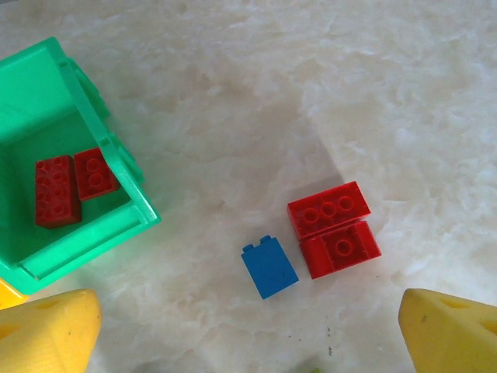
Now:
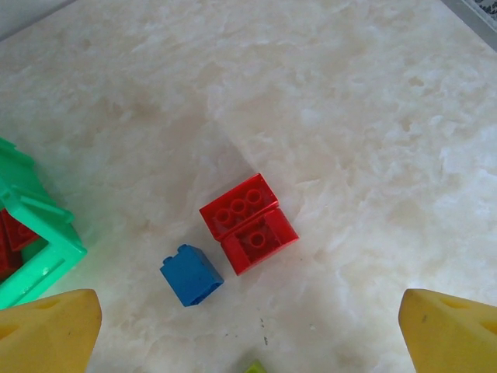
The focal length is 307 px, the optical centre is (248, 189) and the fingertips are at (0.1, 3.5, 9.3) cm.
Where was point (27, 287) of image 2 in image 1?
[89, 245]
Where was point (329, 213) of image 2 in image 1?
[412, 237]
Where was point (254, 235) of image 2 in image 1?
[341, 242]
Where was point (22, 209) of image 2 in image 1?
[119, 160]
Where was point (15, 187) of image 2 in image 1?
[113, 135]
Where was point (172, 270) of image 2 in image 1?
[253, 259]
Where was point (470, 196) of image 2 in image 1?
out of view
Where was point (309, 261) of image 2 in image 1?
[385, 280]
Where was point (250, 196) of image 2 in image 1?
[342, 202]
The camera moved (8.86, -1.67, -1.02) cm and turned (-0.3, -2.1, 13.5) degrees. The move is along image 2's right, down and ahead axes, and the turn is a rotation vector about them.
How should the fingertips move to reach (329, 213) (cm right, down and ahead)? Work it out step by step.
In image 1: (412, 237)
Lens distortion: small
With the camera's turn undone = (412, 237) rotated by (0.3, 2.1, -13.5) degrees = (433, 195)
Shift in x = 433 − 329 = 104 px
Pixels from centre = 433 − 248 = 185 px
Depth = (focal length × move right − pixels from centre × move ahead) ÷ shift = (307 × 8.86 − 185 × (-1.02)) ÷ 104 = (2720.02 − (-188.7)) ÷ 104 = 2908.72 ÷ 104 = 28.0 cm
Right of the camera = (x − centre x) × depth ÷ focal length = (329 − 248) × 28.0 ÷ 307 = 7.4 cm
Down from the camera = (y − centre y) × depth ÷ focal length = (213 − 189) × 28.0 ÷ 307 = 2.2 cm
Offset = (right, down, depth) − fingertips = (7.4, 2.2, 28.0) − (0.1, 3.5, 9.3) = (7.3, -1.3, 18.7) cm
If I closed now, would that point be between the fingertips? no
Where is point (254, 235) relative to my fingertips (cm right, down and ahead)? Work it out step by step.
In image 1: (341, 242)
Lens distortion: small
With the camera's turn undone = (341, 242) rotated by (0.3, 2.1, -13.5) degrees = (363, 216)
Shift in x = 363 − 254 = 109 px
Pixels from centre = 363 − 248 = 115 px
Depth = (focal length × move right − pixels from centre × move ahead) ÷ shift = (307 × 8.86 − 115 × (-1.02)) ÷ 109 = (2720.02 − (-117.3)) ÷ 109 = 2837.32 ÷ 109 = 26.0 cm
Right of the camera = (x − centre x) × depth ÷ focal length = (254 − 248) × 26.0 ÷ 307 = 0.5 cm
Down from the camera = (y − centre y) × depth ÷ focal length = (235 − 189) × 26.0 ÷ 307 = 3.9 cm
Offset = (right, down, depth) − fingertips = (0.5, 3.9, 26.0) − (0.1, 3.5, 9.3) = (0.4, 0.4, 16.7) cm
If I closed now, would that point be between the fingertips? no
